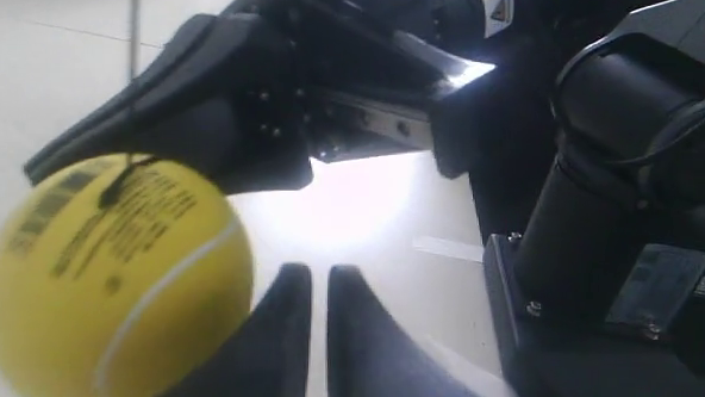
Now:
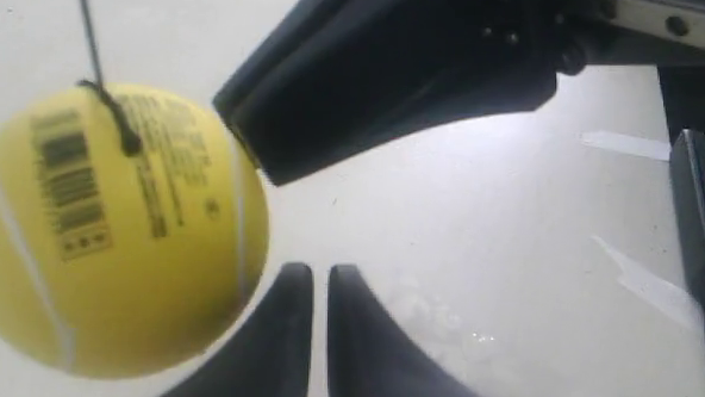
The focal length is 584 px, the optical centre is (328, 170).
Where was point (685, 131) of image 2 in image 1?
[493, 235]
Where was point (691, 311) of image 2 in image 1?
[510, 396]
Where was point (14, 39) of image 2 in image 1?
out of view
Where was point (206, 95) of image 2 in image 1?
hidden
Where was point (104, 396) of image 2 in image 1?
out of view
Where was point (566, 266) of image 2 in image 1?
hidden
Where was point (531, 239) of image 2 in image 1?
hidden
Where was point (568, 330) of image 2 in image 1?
out of view
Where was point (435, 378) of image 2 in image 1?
on the gripper
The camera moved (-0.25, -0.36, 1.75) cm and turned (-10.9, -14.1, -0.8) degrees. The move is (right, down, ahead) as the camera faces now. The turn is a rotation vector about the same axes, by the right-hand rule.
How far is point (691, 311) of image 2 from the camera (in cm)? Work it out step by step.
Match in image 1: (510, 396)
Lens distortion: small
With the camera's turn undone = (510, 396) rotated by (10.9, 14.1, 0.8) degrees = (666, 297)
Shift in x = 666 − 691 = -25 px
Pixels from centre = 666 − 328 = 338 px
Depth = (focal length × move right − pixels from centre × move ahead) / shift = (584 × (-0.25) − 338 × 1.75) / (-25) = (-146 − 591.5) / (-25) = -737.5 / (-25) = 29.5 cm
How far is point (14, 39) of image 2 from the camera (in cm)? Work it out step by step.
Match in image 1: out of view, so can't triangulate
Estimated depth ≈ 47.8 cm
